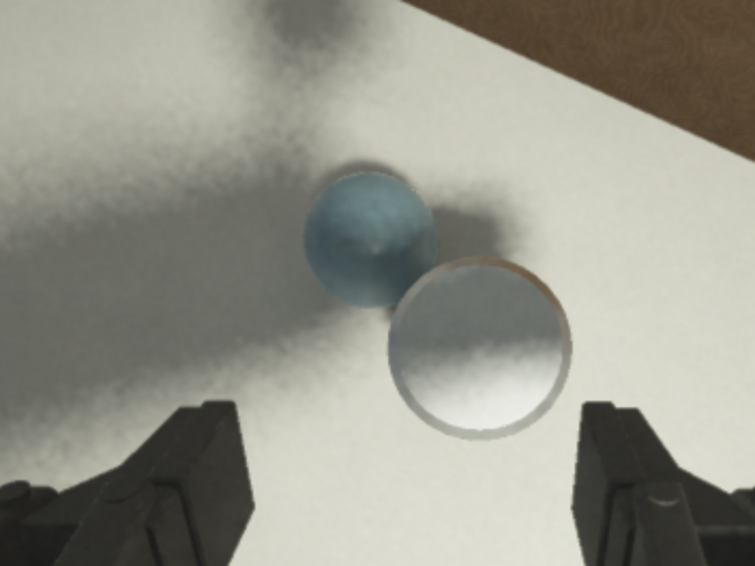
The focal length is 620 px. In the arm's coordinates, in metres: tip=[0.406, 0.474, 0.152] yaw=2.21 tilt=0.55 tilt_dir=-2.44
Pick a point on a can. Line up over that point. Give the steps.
Can: at (479, 348)
Spot straight below the gripper: (459, 429)
Offset right in the picture ≈ 0.012 m
Offset up in the picture ≈ 0.031 m
Picture right, in the arm's axes = (cos(yaw), sin(yaw)) = (cos(2.21), sin(2.21)) = (-0.597, 0.803)
Picture up, in the arm's axes = (-sin(yaw), cos(yaw)) = (-0.803, -0.597)
Move = offset right × picture right + offset up × picture up = 0.012 × (-0.597, 0.803) + 0.031 × (-0.803, -0.597) = (-0.032, -0.009) m
Goal = tip + move = (0.406, 0.474) + (-0.032, -0.009) = (0.374, 0.465) m
Length of the move = √((-0.032)² + (-0.009)²) = 0.033 m
Already lined up (within 0.02 m)? 0.033 ≥ 0.02, so no
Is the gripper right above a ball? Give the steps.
Ball: at (369, 239)
Spot straight below the gripper: (459, 429)
Offset right in the picture ≈ -0.038 m
Offset up in the picture ≈ 0.087 m
Picture right, in the arm's axes = (cos(yaw), sin(yaw)) = (cos(2.21), sin(2.21)) = (-0.597, 0.803)
Picture up, in the arm's axes = (-sin(yaw), cos(yaw)) = (-0.803, -0.597)
Move = offset right × picture right + offset up × picture up = -0.038 × (-0.597, 0.803) + 0.087 × (-0.803, -0.597) = (-0.047, -0.082) m
Goal = tip + move = (0.406, 0.474) + (-0.047, -0.082) = (0.359, 0.392) m
Length of the move = √((-0.047)² + (-0.082)²) = 0.095 m
Lined up (within 0.02 m)? 0.095 ≥ 0.02, so no
